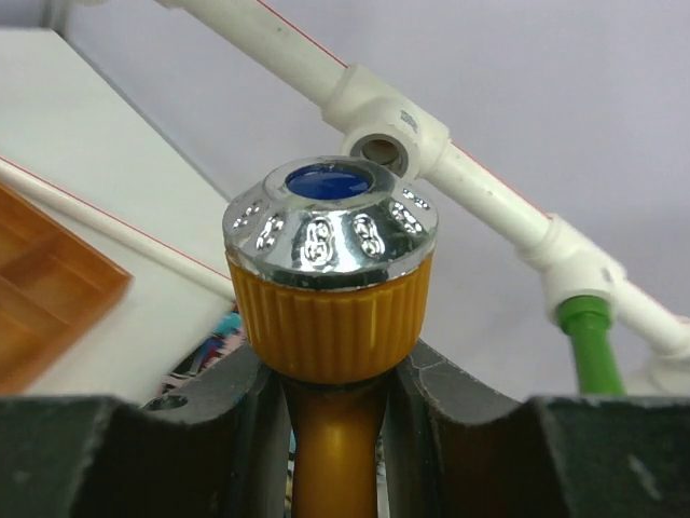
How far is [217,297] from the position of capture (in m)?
0.60

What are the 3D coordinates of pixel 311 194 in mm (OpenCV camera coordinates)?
(-7, -12, 89)

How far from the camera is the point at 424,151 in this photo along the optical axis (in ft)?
0.77

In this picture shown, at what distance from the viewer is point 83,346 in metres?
0.47

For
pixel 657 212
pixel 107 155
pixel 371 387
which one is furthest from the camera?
pixel 107 155

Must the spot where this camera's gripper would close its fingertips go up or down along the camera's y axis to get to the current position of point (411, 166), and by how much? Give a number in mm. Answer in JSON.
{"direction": "up", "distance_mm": 62}

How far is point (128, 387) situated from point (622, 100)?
59.7 cm

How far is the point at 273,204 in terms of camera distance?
86 millimetres

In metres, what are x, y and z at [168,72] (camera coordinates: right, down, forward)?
(-0.275, -0.290, 0.721)

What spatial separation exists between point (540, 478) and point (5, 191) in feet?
1.90

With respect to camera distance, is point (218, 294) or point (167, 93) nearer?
point (218, 294)

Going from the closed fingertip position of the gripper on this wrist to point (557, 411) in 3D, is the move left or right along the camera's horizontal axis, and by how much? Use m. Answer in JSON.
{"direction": "right", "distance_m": 0.019}

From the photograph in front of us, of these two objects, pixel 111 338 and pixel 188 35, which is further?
pixel 188 35

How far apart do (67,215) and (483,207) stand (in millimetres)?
498

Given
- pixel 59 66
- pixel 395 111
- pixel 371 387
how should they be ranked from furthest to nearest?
pixel 59 66 → pixel 395 111 → pixel 371 387

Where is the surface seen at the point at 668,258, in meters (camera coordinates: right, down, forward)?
(0.374, -0.001, 0.538)

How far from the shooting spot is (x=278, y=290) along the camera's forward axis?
0.265ft

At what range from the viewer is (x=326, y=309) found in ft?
0.26

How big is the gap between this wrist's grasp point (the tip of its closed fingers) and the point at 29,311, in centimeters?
41.0

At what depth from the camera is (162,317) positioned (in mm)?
538

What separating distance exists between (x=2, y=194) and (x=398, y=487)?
545mm

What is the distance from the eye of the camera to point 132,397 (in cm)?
46.2

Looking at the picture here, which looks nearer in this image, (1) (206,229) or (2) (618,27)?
(2) (618,27)

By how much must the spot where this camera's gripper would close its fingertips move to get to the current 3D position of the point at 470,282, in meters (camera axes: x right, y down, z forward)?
(0.179, 0.015, 0.505)

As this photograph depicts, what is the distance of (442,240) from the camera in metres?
0.65

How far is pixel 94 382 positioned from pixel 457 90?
0.51m

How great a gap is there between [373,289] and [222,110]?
69.5 centimetres
